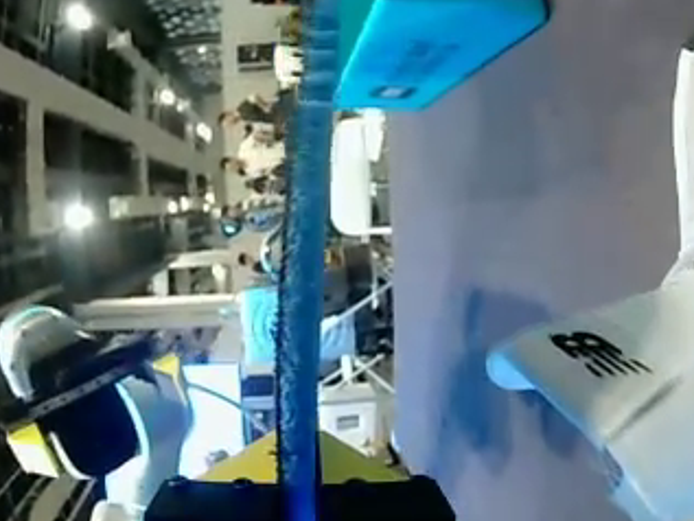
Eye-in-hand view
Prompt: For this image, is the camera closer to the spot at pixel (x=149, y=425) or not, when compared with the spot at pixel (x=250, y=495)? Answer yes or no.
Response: No.

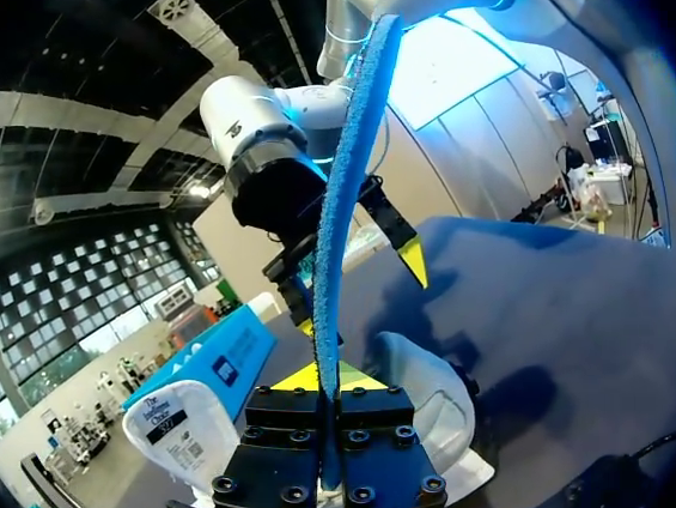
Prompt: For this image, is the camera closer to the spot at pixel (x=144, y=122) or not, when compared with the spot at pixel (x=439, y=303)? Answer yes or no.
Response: No.

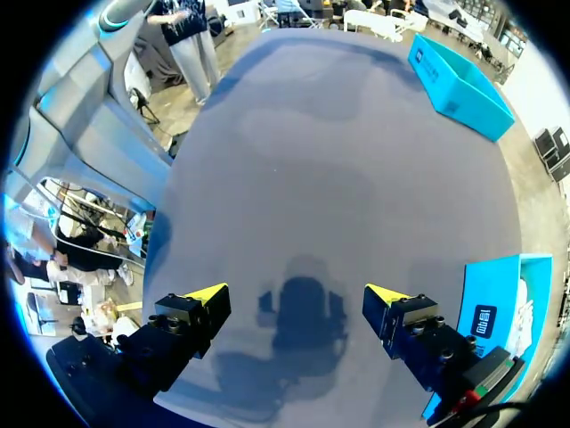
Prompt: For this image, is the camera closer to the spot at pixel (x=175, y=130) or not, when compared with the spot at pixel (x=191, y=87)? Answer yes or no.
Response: No.

